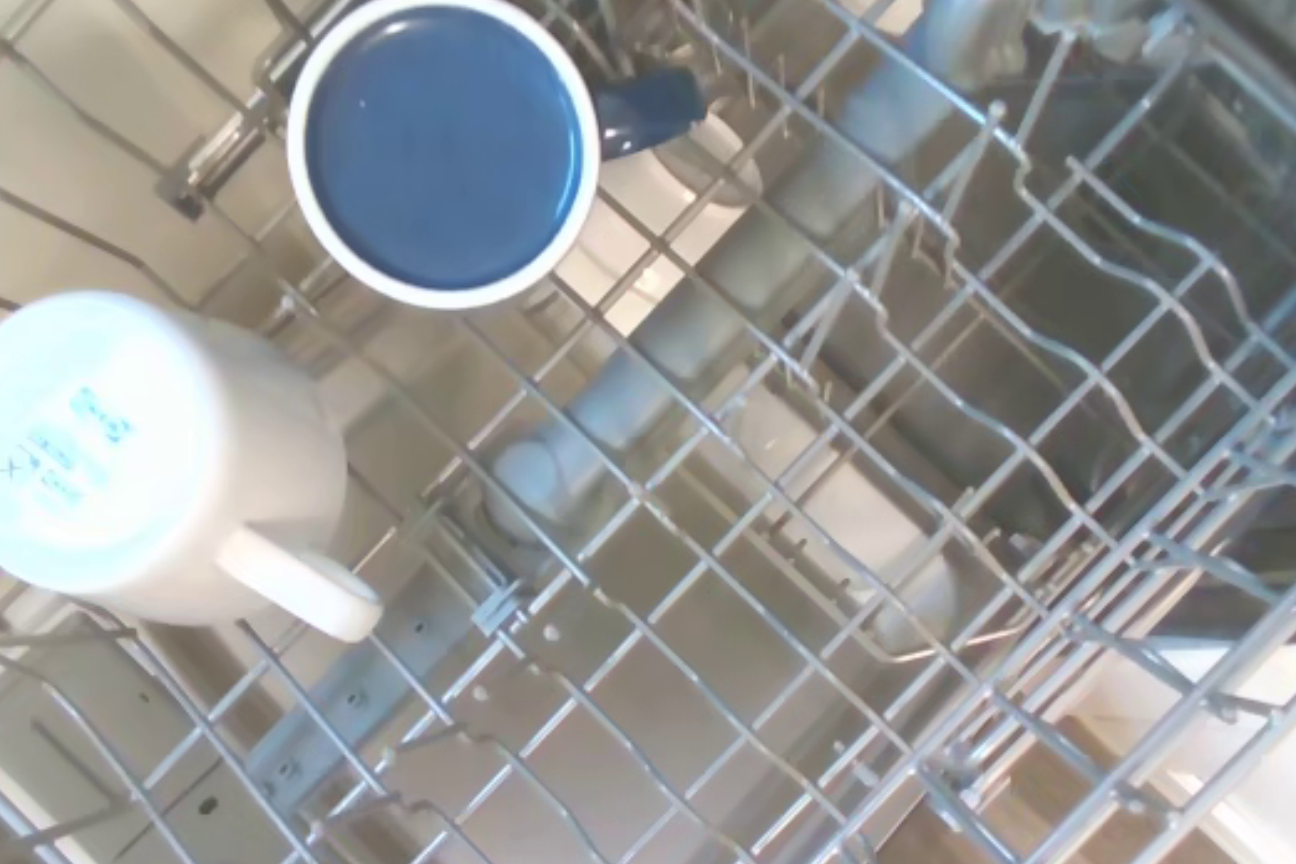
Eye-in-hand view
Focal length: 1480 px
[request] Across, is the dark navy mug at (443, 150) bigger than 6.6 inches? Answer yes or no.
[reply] No.
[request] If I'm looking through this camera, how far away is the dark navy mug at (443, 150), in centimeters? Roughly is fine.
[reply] Roughly 41 centimeters.
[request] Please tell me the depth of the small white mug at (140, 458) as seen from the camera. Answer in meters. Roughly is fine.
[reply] Roughly 0.42 meters.
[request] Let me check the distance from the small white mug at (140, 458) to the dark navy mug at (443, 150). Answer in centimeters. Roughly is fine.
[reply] Roughly 12 centimeters.
